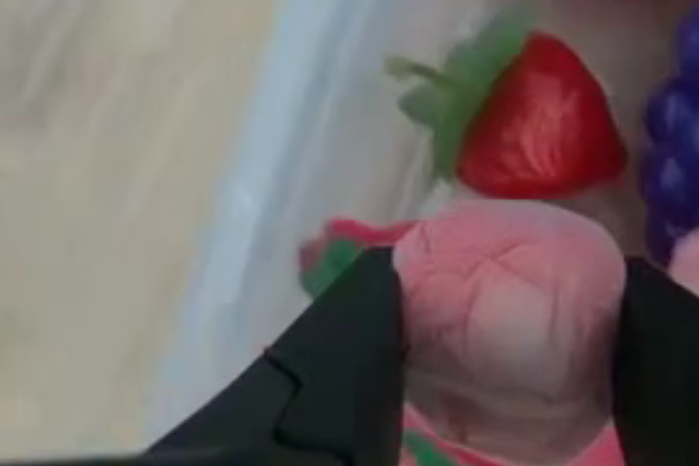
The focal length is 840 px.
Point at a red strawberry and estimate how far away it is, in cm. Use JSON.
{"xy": [508, 107], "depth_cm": 14.5}
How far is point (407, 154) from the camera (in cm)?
17.4
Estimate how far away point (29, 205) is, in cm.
17.8
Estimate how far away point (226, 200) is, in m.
0.176
